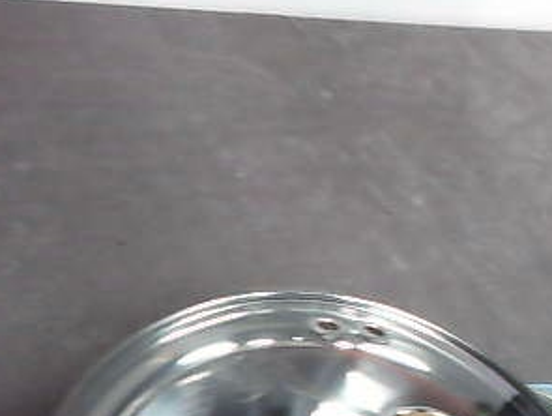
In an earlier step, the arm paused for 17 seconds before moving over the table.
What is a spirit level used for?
It is used to check whether a surface is level or upright.

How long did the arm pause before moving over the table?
It paused for 17 seconds.

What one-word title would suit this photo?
Cookware

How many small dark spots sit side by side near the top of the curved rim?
There are two small dark spots.

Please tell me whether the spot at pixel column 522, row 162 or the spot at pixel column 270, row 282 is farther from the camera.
The spot at pixel column 522, row 162

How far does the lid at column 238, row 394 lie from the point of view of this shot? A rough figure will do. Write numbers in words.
Thirty-nine centimetres

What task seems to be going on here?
Handling a shiny round item

